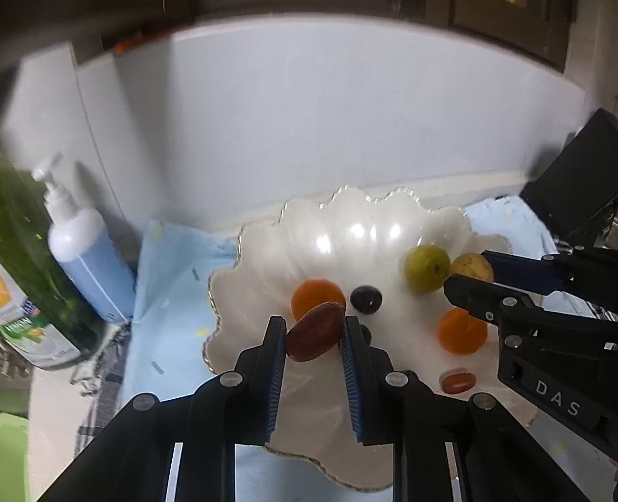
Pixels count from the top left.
Kindly provide the distance between the dark red oval fruit at (315, 330) and the dark grape at (365, 299). Answer in a sentence. -> Measured in 3D, the distance from the dark red oval fruit at (315, 330) to the dark grape at (365, 299) is 14.7 cm.
How far away from the viewer does the white-blue pump bottle at (83, 251) sit? Answer in a sentence. -> The camera is separated from the white-blue pump bottle at (83, 251) by 19.0 cm.
What's the camera depth reading for the dark grape at (365, 299)? Answer in a sentence. -> Seen from the camera, the dark grape at (365, 299) lies at a depth of 25.5 cm.
what is distance of the green fruit at (426, 267) to the camera
Answer in a sentence. -> The green fruit at (426, 267) lies at roughly 25.8 cm from the camera.
